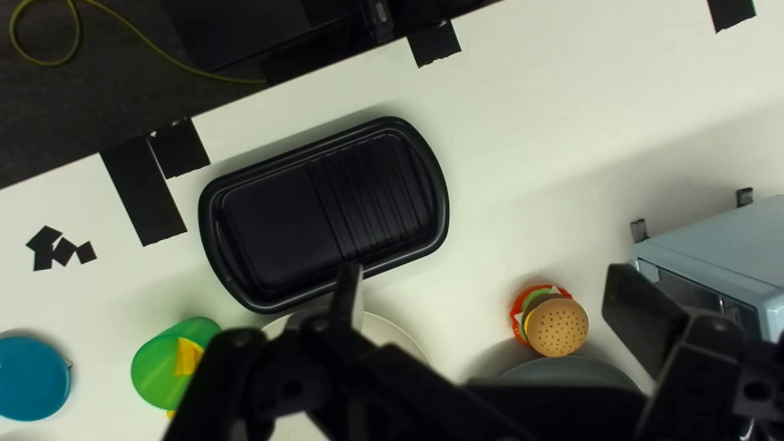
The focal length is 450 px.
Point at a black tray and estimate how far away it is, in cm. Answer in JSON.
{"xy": [325, 214], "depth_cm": 48.9}
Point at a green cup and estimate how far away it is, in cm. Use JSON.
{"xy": [150, 367], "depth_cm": 46.3}
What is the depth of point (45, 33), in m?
1.168
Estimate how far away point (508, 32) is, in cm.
48.1
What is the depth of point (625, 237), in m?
0.533
